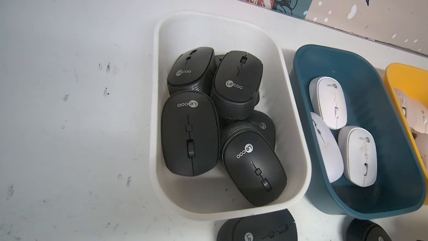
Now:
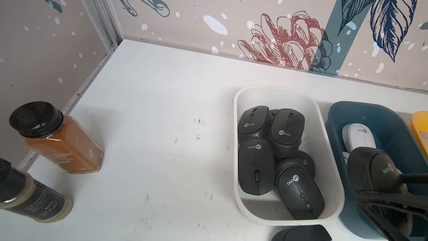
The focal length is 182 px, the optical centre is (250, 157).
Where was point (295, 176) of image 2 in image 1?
[248, 146]
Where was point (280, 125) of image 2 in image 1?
[228, 73]
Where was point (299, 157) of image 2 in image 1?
[255, 119]
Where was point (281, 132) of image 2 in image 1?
[229, 84]
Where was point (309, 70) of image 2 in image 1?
[272, 8]
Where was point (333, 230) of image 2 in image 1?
[296, 210]
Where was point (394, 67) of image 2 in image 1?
[366, 12]
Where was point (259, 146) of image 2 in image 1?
[194, 103]
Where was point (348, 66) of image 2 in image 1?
[318, 6]
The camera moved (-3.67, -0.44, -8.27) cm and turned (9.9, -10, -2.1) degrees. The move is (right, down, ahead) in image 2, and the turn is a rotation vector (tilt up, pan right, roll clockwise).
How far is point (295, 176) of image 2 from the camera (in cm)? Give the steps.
In image 1: (248, 146)
Lens distortion: small
With the camera's turn undone = (248, 146) rotated by (-9.9, 10, 2.1) degrees = (280, 178)
Disparity in x = 280 - 295 = -15 px
Pixels from centre = 280 - 250 = 30 px
Depth = (focal length * move right - pixels from centre * move ahead) / disparity = (182 * (-3.67) - 30 * (-8.27)) / (-15) = (-667.94 - (-248.1)) / (-15) = -419.84 / (-15) = 28.0 cm
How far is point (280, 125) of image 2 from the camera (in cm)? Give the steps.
In image 1: (228, 73)
Lens distortion: small, but non-square pixels can throw off triangulation
Estimated depth ≈ 32.3 cm
